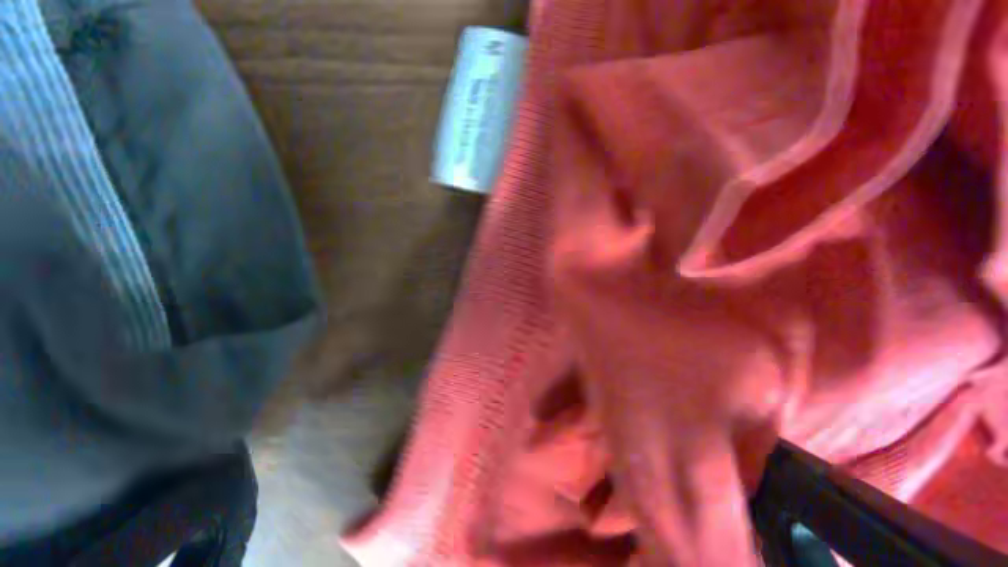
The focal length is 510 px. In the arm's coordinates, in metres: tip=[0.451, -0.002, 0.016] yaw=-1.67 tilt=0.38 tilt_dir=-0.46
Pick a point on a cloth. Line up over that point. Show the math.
Cloth: pixel (733, 285)
Spot straight below the gripper: (493, 440)
Error right in the image ~ 0.043 m
Error up in the image ~ 0.033 m
Image right, in the arm's axes = (cos(yaw), sin(yaw)) = (cos(-1.67), sin(-1.67)) = (-0.099, -0.995)
Image up, in the arm's axes = (-sin(yaw), cos(yaw)) = (0.995, -0.099)
Move = error right * image right + error up * image up = 0.043 * (-0.099, -0.995) + 0.033 * (0.995, -0.099) = (0.029, -0.046) m
Target = tip + move = (0.451, -0.002) + (0.029, -0.046) = (0.480, -0.048) m
Length of the move = sqrt(0.029**2 + (-0.046)**2) = 0.054 m
Lined up to begin with (within 0.02 m)? 0.054 >= 0.02, so no
